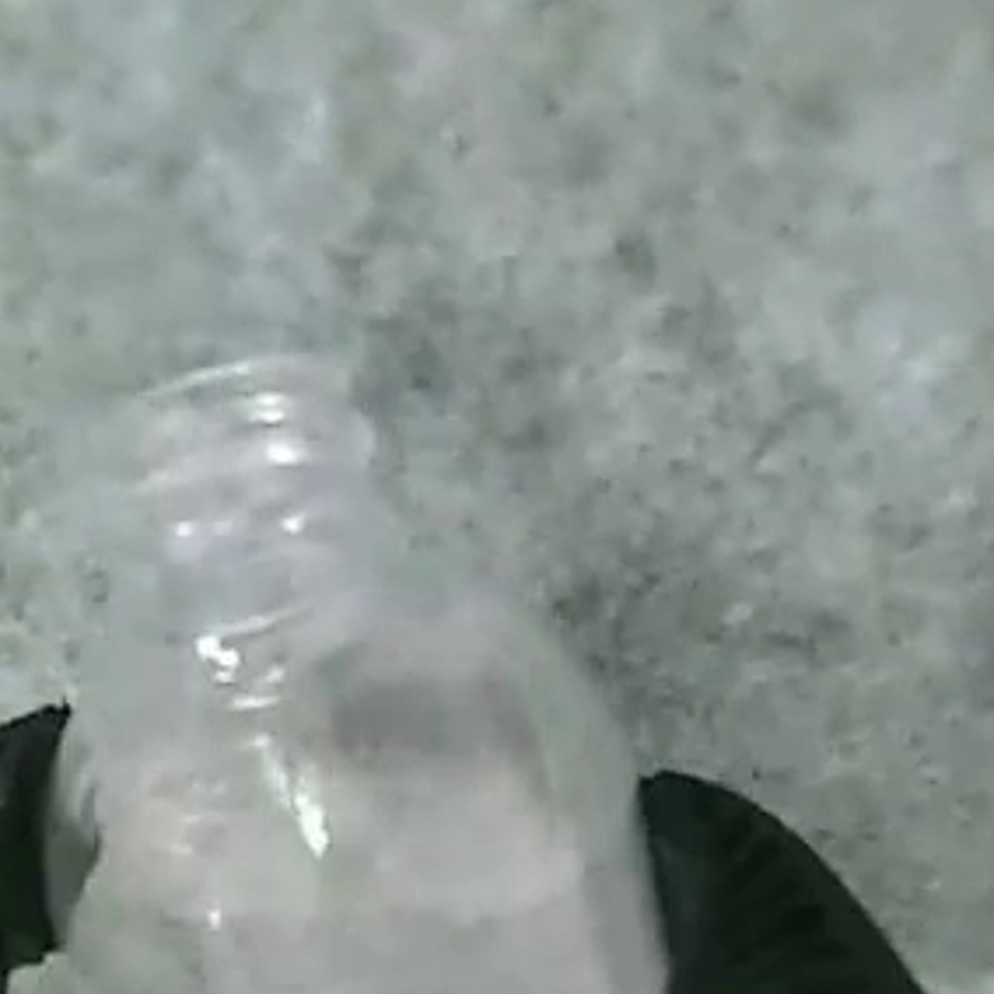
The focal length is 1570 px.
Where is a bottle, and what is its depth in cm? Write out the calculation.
Pixel: (348, 869)
Opposite edges: (50, 866), (642, 866)
Size in pixels = 642 - 50 = 592 px
Physical size: about 4.5 cm
Distance from the camera = focal length * physical size / size in pixels = 1570 * 4.5 / 592 = 11.9 cm
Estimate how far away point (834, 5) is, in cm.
10.9
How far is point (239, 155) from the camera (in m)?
0.116
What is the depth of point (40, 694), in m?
0.137
